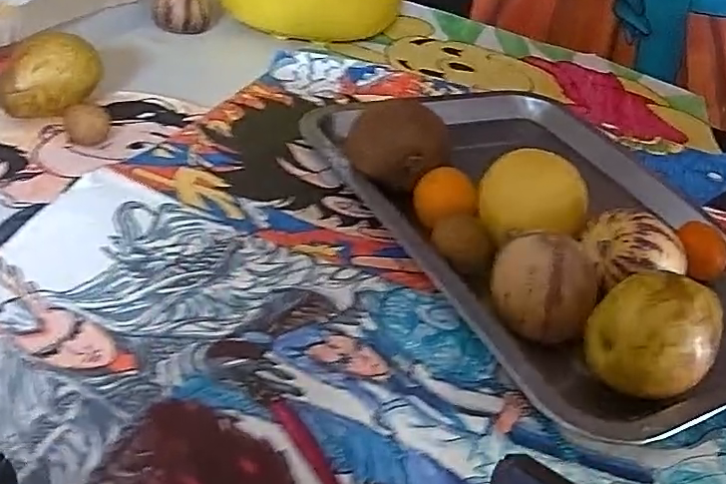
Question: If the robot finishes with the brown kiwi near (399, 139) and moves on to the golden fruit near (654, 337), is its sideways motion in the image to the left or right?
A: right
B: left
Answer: A

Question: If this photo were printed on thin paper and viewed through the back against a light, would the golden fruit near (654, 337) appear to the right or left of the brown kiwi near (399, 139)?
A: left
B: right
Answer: A

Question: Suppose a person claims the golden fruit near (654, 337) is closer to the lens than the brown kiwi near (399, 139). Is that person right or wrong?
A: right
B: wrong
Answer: A

